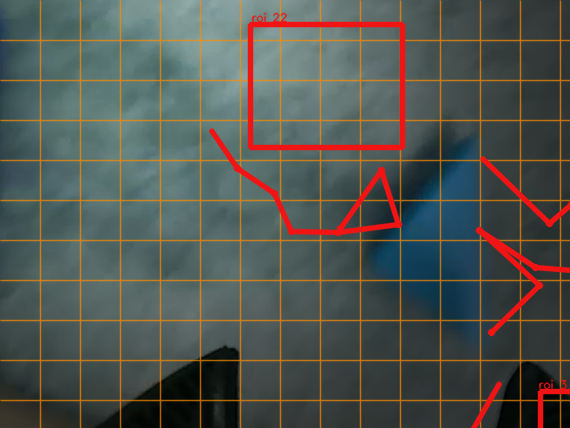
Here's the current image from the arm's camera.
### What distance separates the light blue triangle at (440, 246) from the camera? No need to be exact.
Approximately 13 cm.

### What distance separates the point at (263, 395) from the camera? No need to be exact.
I'd estimate 15 cm.

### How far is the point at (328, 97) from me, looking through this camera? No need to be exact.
Looks like 14 cm.

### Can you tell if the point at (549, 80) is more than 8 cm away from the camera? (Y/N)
Y

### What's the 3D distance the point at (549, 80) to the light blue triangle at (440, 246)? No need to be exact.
Around 4 cm, point to point.

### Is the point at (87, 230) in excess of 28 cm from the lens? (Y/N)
N

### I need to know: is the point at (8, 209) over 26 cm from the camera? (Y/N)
N

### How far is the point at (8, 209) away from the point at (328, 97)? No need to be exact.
About 8 cm, straight-line.

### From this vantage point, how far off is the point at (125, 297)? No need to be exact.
Its depth is about 14 cm.

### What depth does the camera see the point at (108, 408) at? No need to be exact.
The point at (108, 408) sits about 15 cm away.

